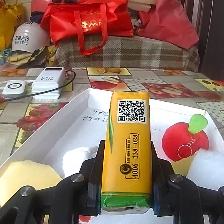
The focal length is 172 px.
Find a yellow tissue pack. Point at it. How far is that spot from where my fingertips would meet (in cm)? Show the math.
Where the fingertips would meet: pixel (124, 150), depth ≈ 13.1 cm
Yellow tissue pack: pixel (128, 146), depth ≈ 8.5 cm
Ahead = object depth − fingertip depth = 8.5 − 13.1 = -4.6 cm
Right of the fingertips ≈ 0.2 cm
Down from the fingertips ≈ -1.4 cm
Straight-line distance = √(ahead² + right² + down²) = √((-4.6)² + 0.2² + (-1.4)²) = 4.8 cm
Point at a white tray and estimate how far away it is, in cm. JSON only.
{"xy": [77, 107], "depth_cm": 30.8}
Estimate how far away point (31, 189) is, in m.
0.066
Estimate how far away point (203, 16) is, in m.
0.831
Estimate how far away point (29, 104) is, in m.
0.339
